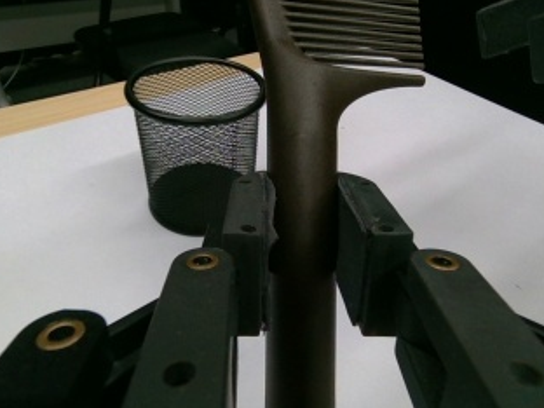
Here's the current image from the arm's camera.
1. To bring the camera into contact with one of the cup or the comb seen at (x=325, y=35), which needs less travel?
The comb
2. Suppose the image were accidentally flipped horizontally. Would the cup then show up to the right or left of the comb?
Right
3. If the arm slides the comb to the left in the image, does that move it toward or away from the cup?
Toward
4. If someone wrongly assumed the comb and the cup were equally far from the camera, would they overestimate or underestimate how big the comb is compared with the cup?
Overestimate
